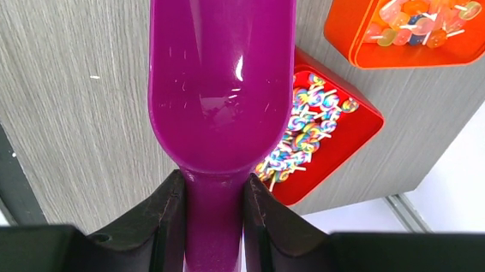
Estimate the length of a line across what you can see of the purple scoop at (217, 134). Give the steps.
Real size: about 5.1 cm
Edge pixels: (154, 133), (282, 136)
Size in pixels = sqrt((282 - 154)^2 + (136 - 133)^2) = 128 px
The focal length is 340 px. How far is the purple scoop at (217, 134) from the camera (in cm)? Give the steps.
Depth = focal length * real size / size in pixels = 340 * 5.1 / 128 = 13.5 cm
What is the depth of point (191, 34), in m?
0.143
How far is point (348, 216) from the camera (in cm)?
71.2
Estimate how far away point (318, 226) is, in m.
0.683
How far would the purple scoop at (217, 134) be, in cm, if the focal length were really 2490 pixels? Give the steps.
Depth = focal length * real size / size in pixels = 2490 * 5.1 / 128 = 99.2 cm
